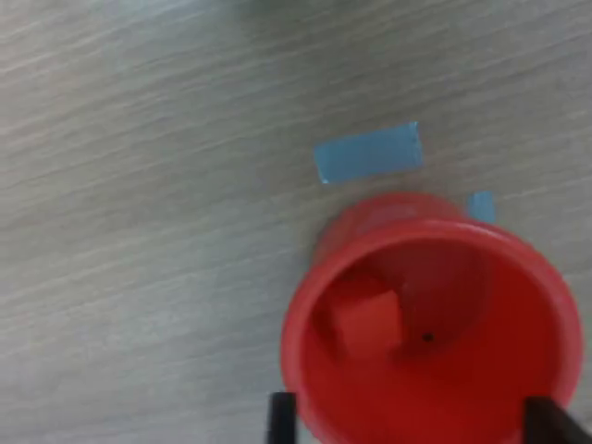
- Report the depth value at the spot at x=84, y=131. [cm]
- Around 23.9 cm.
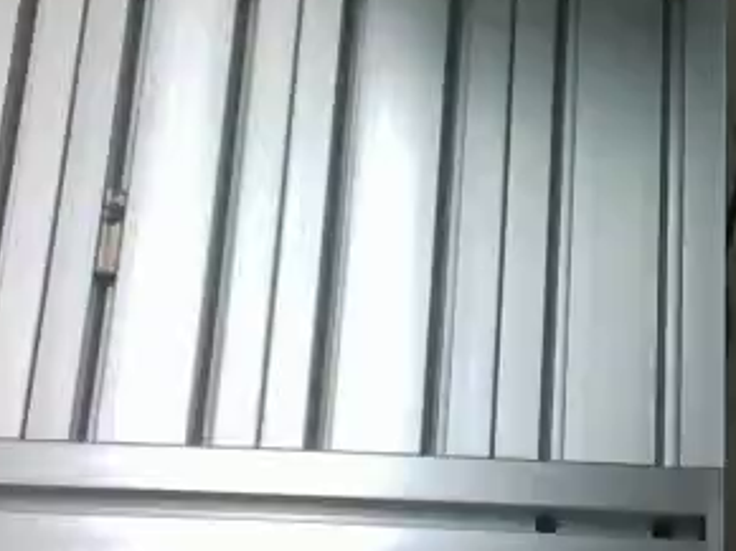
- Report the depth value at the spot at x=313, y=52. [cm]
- Around 42.6 cm.
